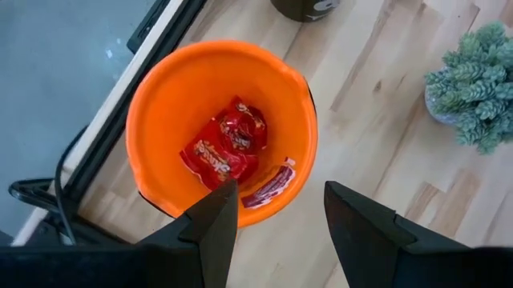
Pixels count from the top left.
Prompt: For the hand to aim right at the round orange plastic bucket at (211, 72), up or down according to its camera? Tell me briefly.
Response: It's up.

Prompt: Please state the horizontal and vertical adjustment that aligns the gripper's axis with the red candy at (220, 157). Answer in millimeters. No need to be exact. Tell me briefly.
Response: Shift 55 mm to the left and 58 mm down.

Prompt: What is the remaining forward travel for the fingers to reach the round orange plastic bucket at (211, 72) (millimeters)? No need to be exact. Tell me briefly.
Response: That'd be 175 mm.

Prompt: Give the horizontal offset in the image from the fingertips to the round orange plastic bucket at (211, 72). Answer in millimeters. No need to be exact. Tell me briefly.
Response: Looks like 59 mm to the left.

